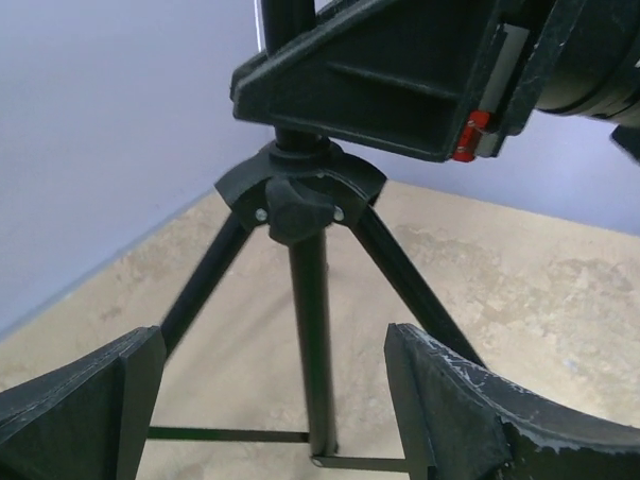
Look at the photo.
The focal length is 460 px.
> What's the remaining forward stroke to the tripod leg at pixel (315, 369)? (Unit: centimeters) Number only.
4.6
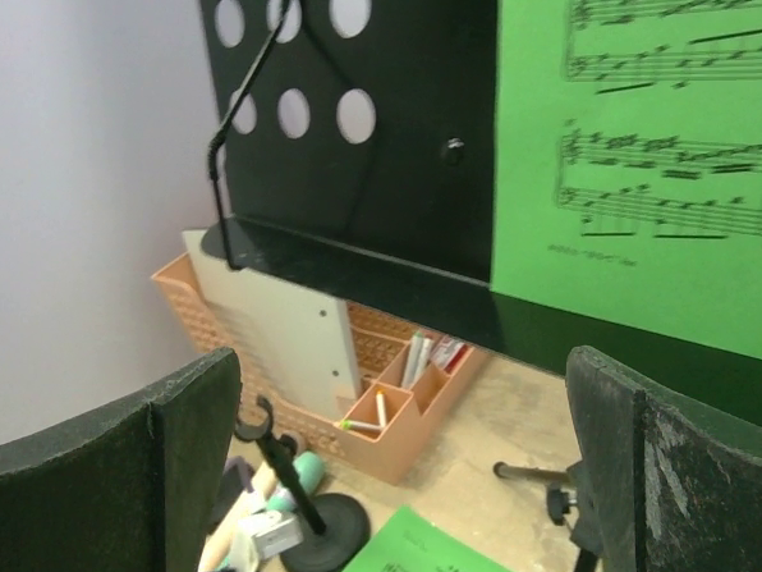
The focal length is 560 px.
> What's the remaining forward stroke to the green page at pixel (720, 111)? (Unit: centimeters) Number only.
4.7
